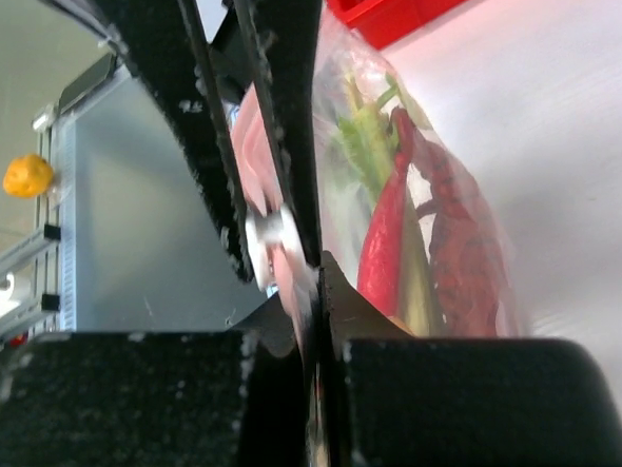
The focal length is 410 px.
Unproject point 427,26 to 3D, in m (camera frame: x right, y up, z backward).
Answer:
(0.123, 0.218, -0.428)

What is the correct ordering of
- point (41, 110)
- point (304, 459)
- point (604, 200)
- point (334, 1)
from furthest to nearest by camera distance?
point (41, 110), point (334, 1), point (604, 200), point (304, 459)

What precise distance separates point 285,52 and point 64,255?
2.219 ft

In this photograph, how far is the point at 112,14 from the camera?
0.062 meters

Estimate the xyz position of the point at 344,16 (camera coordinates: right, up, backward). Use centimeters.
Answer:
(3.2, 20.8, -39.1)

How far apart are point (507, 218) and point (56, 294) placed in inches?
24.48

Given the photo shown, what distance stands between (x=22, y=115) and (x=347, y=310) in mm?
994

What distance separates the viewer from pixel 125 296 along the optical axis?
0.559m

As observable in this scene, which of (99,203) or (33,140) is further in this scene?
(33,140)

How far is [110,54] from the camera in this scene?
677mm

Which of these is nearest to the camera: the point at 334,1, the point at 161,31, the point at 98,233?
the point at 161,31

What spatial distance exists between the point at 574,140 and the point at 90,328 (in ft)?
2.033

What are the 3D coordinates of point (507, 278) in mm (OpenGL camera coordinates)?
(163, -37, -336)

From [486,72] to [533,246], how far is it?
0.580 ft

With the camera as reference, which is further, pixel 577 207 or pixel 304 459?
pixel 577 207

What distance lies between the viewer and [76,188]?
67.5 centimetres

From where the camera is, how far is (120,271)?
1.890 ft

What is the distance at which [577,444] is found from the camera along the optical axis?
1.12 inches

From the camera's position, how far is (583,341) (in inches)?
11.87

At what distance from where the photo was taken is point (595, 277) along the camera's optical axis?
307mm

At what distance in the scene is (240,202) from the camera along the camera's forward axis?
9.1 centimetres

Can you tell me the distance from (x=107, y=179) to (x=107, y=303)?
0.640 ft
